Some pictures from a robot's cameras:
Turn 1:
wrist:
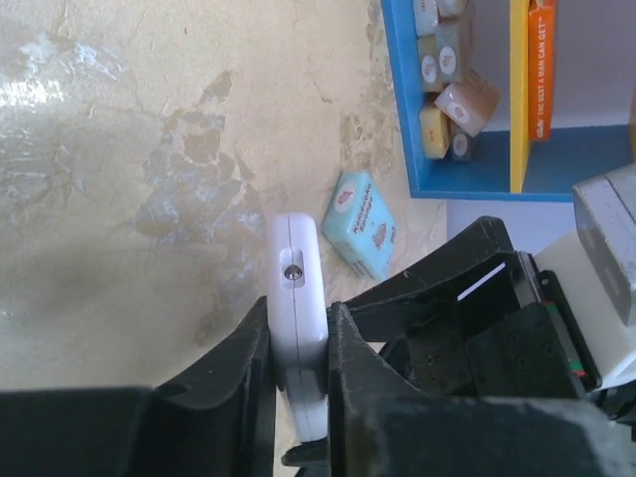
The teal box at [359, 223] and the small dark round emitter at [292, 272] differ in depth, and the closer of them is the small dark round emitter.
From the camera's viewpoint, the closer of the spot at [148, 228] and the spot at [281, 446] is the spot at [148, 228].
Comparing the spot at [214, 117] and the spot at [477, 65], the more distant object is the spot at [477, 65].
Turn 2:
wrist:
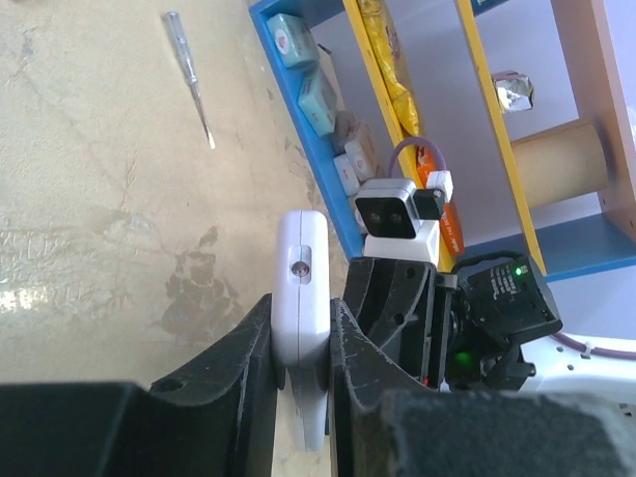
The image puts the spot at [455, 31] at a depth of 83.9 centimeters.
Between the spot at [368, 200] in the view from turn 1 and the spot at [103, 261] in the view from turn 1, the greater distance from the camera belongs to the spot at [368, 200] in the view from turn 1.
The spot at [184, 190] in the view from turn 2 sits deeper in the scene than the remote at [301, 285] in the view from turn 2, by 24.4 centimeters.
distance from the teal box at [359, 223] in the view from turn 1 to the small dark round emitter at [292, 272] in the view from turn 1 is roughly 25.7 centimeters
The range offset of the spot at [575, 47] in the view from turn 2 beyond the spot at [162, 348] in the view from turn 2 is 25.9 centimeters.
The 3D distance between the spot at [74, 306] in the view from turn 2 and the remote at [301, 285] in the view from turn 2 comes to 19.5 centimeters.
